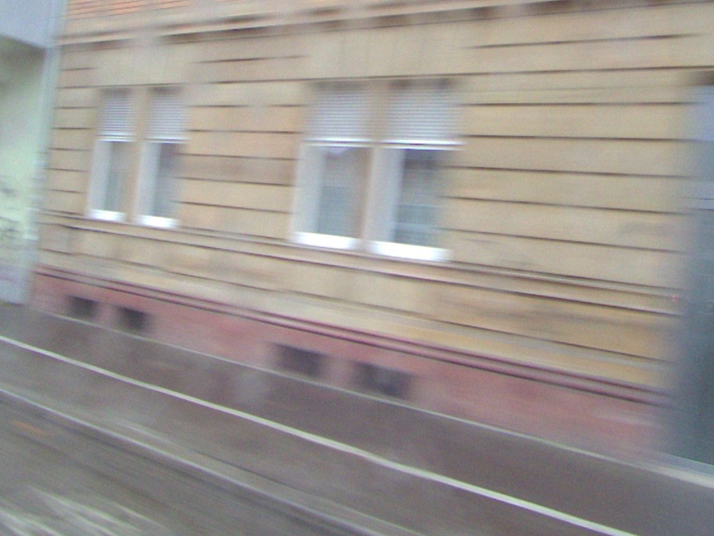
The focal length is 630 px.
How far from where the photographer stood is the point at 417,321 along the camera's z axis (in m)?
6.76

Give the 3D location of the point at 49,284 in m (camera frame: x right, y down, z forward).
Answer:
(-4.74, 0.24, 9.52)

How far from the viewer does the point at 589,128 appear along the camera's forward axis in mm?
6018

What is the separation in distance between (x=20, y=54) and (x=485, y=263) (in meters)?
8.61

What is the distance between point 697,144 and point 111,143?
315 inches

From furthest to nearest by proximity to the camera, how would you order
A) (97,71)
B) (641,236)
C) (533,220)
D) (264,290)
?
1. (97,71)
2. (264,290)
3. (533,220)
4. (641,236)

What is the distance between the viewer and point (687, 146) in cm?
567

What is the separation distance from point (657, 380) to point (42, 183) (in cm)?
886

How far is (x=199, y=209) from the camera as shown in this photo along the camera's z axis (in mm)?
8244

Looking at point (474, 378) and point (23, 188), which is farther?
point (23, 188)

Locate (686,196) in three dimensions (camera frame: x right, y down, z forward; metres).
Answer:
(2.93, -0.62, 5.81)

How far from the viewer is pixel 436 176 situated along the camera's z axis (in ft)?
24.6

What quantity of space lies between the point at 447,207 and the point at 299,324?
2163 millimetres

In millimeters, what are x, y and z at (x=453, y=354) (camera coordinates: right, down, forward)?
(979, 846, 6564)

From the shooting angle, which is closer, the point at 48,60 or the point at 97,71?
the point at 97,71

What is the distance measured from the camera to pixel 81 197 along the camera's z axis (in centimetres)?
940

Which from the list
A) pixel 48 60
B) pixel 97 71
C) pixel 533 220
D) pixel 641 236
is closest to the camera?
pixel 641 236

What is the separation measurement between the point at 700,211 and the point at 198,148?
582cm

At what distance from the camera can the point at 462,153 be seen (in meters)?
6.62

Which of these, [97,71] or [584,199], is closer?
[584,199]

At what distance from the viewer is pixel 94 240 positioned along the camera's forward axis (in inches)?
361

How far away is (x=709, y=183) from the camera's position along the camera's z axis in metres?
5.76

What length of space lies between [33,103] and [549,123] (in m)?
8.21
